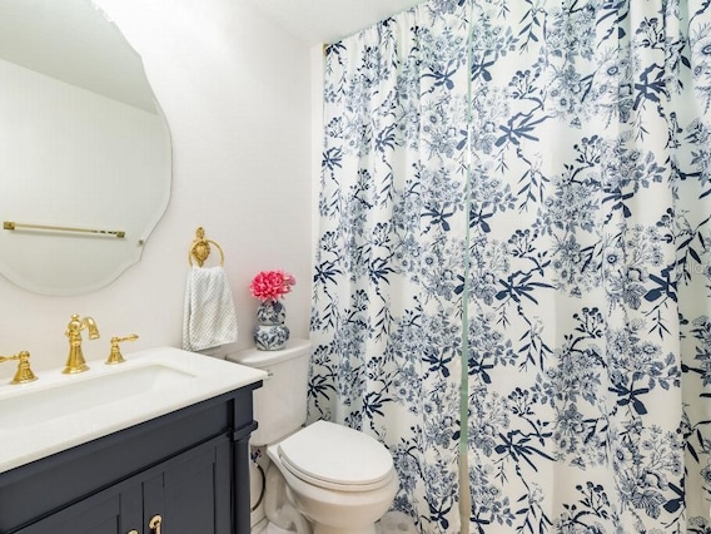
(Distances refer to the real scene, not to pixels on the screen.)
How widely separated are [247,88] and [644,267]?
1.69 meters

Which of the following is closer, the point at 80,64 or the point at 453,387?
the point at 80,64

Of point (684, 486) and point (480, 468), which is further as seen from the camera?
point (480, 468)

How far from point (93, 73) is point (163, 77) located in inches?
9.4

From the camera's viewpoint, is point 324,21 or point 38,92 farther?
point 324,21

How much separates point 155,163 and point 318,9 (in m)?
1.05

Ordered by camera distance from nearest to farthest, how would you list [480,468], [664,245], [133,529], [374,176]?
[133,529], [664,245], [480,468], [374,176]

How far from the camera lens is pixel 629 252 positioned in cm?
128

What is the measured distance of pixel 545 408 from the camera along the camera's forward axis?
4.52 ft

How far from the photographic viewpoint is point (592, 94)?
1341 millimetres

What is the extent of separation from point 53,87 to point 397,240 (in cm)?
135

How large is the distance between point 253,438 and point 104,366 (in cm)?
65

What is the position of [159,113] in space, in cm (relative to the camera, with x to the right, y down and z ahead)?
(-71, -55, 130)

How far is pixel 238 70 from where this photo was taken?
5.25ft

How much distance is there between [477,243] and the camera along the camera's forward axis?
1.52m

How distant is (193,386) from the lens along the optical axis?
3.00 feet

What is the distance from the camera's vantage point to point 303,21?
1.77 meters

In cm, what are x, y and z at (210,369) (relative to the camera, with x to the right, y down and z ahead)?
(-43, 30, 108)

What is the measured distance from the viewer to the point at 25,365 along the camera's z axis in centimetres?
94

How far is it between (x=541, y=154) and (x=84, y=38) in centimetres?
159

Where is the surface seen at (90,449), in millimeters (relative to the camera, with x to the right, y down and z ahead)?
(-503, 346, 677)

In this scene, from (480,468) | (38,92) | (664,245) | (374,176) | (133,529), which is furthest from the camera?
(374,176)

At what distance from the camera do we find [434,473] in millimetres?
1568
